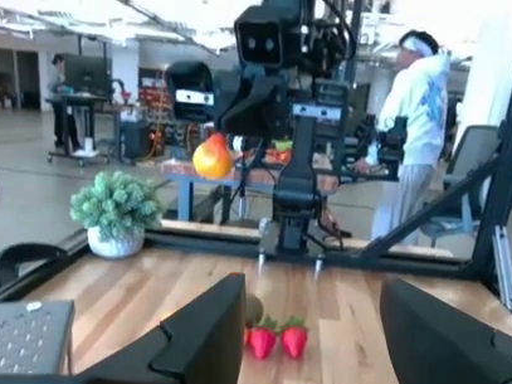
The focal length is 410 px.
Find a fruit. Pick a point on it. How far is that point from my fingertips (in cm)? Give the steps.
Where the fingertips would meet: pixel (315, 300), depth ~ 11.0 cm
Fruit: pixel (293, 329), depth ~ 50.3 cm
Forward = object depth - fingertip depth = 50.3 - 11.0 = 39.3 cm
Right of the fingertips ~ 0.9 cm
Down from the fingertips ~ 10.4 cm
Total distance = sqrt(forward**2 + right**2 + down**2) = sqrt(39.3**2 + 0.9**2 + 10.4**2) = 40.7 cm
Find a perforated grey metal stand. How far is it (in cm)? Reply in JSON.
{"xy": [5, 339], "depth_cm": 24.8}
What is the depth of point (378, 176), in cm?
193.1
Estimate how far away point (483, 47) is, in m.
3.73
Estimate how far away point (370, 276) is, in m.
0.77
